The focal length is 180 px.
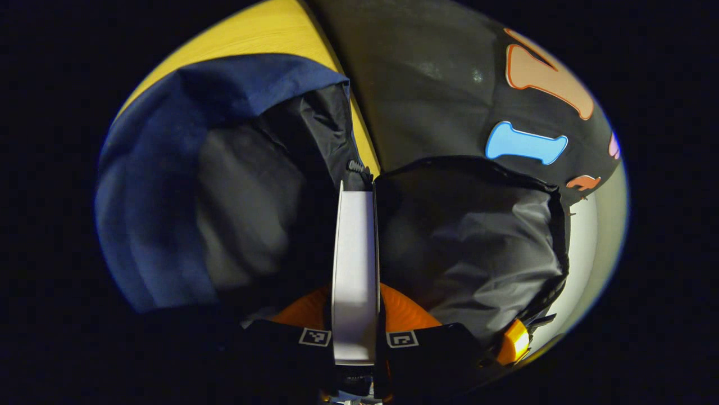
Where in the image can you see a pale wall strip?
(583, 248)

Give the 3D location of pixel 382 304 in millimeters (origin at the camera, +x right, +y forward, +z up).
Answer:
(15, 98, -72)

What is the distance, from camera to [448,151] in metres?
0.418

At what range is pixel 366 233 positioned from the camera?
5.34 inches

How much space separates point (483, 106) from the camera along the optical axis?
0.792 ft

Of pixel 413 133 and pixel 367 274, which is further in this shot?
pixel 413 133

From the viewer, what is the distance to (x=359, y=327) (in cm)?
8.7

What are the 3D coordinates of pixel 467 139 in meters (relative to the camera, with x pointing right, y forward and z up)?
(0.263, 0.355, 0.179)

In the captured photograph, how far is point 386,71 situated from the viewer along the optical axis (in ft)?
0.798

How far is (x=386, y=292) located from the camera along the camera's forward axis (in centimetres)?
11.1

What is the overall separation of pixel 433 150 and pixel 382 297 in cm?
44.3

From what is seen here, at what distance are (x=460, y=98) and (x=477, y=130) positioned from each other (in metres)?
0.108

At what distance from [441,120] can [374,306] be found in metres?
0.404

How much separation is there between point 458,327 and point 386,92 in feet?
1.327

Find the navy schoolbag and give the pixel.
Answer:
(152, 197)

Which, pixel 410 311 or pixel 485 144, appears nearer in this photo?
pixel 410 311

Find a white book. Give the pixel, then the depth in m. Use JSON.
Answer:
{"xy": [355, 248], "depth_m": 0.127}

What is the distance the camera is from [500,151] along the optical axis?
13.73 inches

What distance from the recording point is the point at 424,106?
0.306 meters

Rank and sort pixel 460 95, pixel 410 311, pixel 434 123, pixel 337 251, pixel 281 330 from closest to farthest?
pixel 281 330
pixel 410 311
pixel 337 251
pixel 460 95
pixel 434 123
